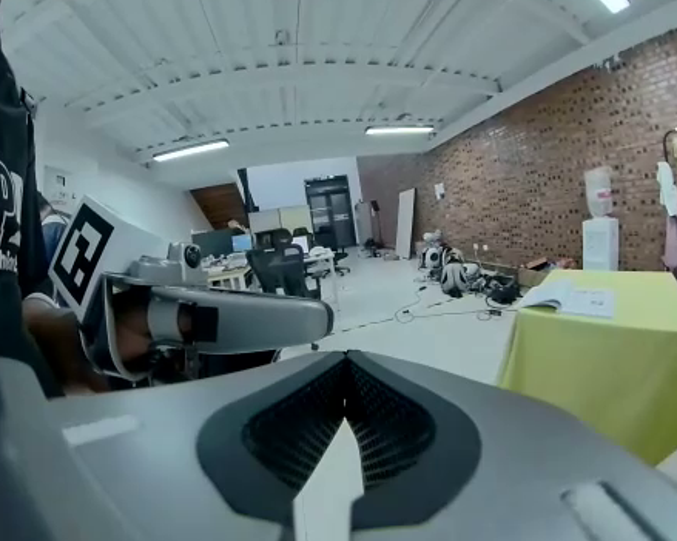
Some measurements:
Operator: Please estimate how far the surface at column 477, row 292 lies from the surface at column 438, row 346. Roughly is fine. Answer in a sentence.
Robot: They're about 4 feet apart.
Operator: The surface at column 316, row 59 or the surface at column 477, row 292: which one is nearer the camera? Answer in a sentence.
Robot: Pretty sure it's the surface at column 316, row 59.
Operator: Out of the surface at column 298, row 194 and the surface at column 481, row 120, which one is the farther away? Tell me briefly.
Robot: The surface at column 298, row 194, by depth.
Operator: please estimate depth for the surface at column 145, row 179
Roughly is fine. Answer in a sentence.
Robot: That's 11 feet.
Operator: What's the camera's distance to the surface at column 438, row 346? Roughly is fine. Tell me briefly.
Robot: Depth: 6 feet.
